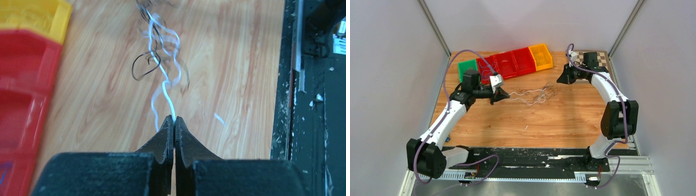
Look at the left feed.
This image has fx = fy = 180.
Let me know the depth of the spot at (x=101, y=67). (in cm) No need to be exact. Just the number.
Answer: 41
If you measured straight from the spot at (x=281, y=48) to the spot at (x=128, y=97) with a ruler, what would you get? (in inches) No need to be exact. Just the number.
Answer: 15
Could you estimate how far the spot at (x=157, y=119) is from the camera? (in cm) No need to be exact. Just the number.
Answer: 37
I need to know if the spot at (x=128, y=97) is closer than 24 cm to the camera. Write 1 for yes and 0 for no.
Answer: 0
